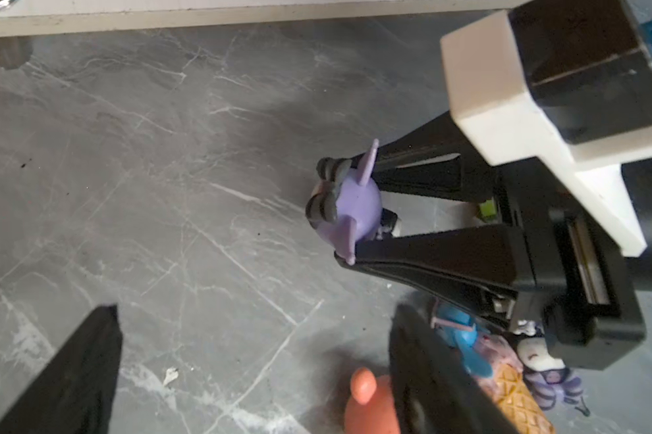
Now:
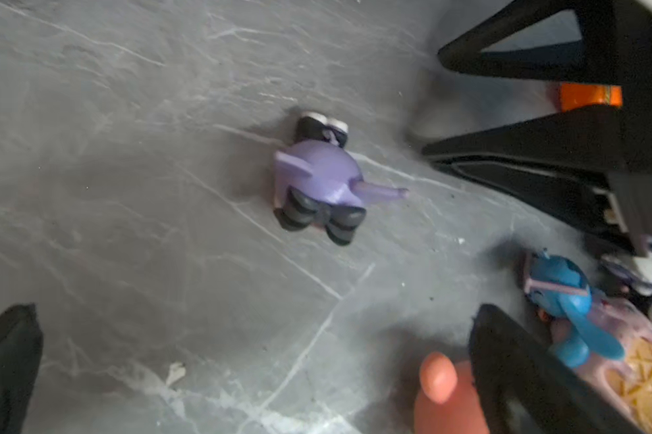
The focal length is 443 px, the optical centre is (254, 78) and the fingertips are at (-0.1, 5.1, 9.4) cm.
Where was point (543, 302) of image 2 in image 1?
[442, 335]
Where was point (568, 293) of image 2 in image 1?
[460, 329]
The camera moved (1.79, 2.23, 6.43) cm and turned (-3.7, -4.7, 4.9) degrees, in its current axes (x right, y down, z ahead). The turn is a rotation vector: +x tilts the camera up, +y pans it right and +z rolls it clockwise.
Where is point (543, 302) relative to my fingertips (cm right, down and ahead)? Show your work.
In image 1: (442, 335)
Lens distortion: small
Corrected for the turn = (442, 335) rotated by (3.7, 4.7, -4.9) degrees = (500, 289)
Disparity in x = 500 - 543 = -43 px
Pixels from centre = 500 - 254 = 246 px
Depth = (focal length * move right - pixels from centre * move ahead) / disparity = (443 * 1.79 - 246 * 6.43) / (-43) = (792.97 - 1581.78) / (-43) = -788.81 / (-43) = 18.3 cm
Right of the camera ~ 11.9 cm
Down from the camera ~ 8.7 cm
From the fingertips = (right, down, depth) - fingertips = (11.9, 8.7, 18.3) - (-0.1, 5.1, 9.4) = (12.0, 3.6, 8.9) cm
Would closing now pinch that exact spot? no
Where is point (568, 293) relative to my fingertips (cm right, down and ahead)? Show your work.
In image 1: (460, 329)
Lens distortion: small
Corrected for the turn = (460, 329) rotated by (3.7, 4.7, -4.9) degrees = (518, 283)
Disparity in x = 518 - 568 = -50 px
Pixels from centre = 518 - 254 = 264 px
Depth = (focal length * move right - pixels from centre * move ahead) / disparity = (443 * 1.79 - 264 * 6.43) / (-50) = (792.97 - 1697.52) / (-50) = -904.55 / (-50) = 18.1 cm
Right of the camera ~ 12.9 cm
Down from the camera ~ 8.2 cm
From the fingertips = (right, down, depth) - fingertips = (12.9, 8.2, 18.1) - (-0.1, 5.1, 9.4) = (13.0, 3.1, 8.7) cm
Would closing now pinch that exact spot? no
